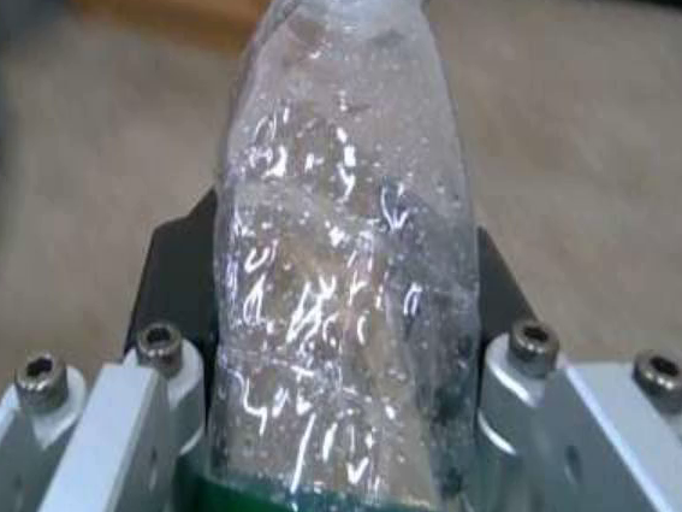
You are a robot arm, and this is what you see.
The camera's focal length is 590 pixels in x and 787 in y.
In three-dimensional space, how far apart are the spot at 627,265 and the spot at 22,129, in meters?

0.798 meters or so.

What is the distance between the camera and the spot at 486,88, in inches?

Close to 32.9 inches.

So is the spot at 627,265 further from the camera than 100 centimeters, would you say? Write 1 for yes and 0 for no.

0

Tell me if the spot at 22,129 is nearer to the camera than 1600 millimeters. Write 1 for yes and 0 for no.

1

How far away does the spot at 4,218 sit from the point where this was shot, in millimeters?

697 millimeters or so.

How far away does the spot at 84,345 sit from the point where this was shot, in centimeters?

That's 58.3 centimeters.

